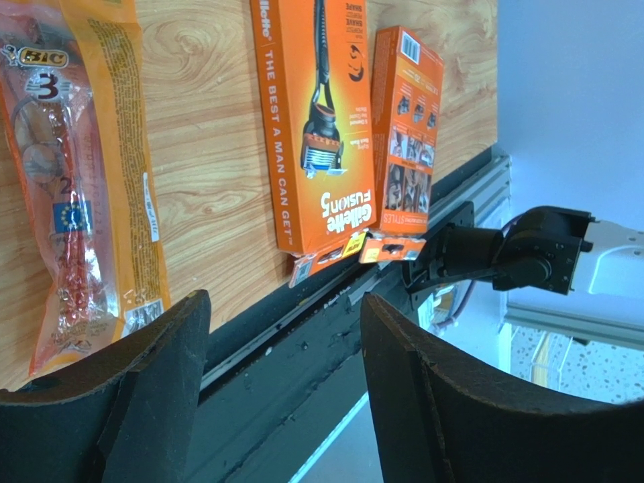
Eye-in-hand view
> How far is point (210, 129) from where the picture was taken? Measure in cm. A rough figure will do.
25 cm
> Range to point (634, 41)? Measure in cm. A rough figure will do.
61 cm
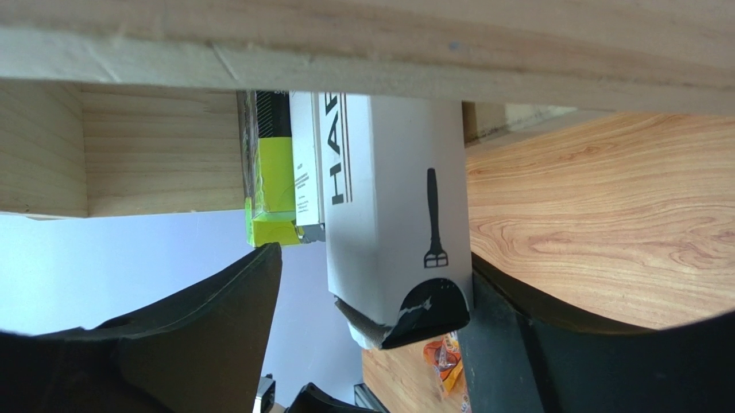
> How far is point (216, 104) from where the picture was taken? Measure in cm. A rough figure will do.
41 cm
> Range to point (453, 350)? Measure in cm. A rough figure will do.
46 cm
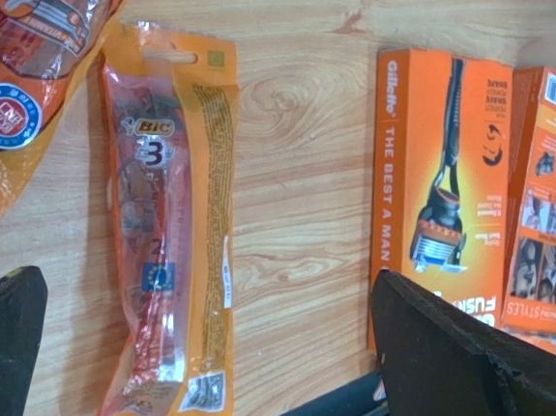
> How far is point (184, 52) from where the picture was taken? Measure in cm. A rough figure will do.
29 cm
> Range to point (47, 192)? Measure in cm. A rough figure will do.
25 cm
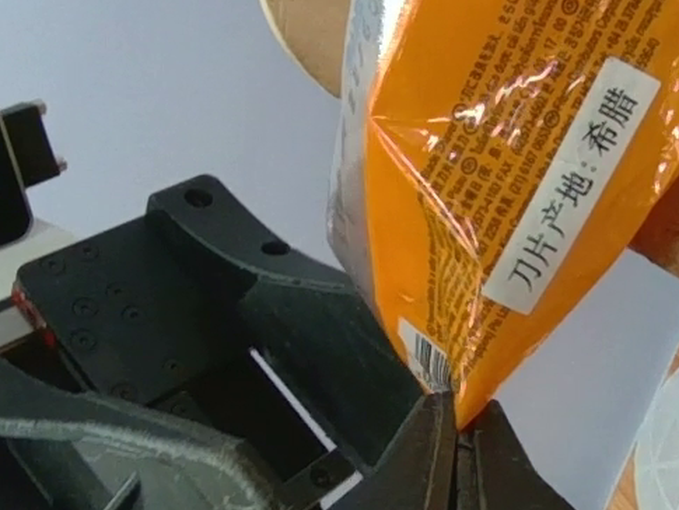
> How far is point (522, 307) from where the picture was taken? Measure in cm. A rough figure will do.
12 cm
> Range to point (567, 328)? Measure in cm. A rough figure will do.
79 cm
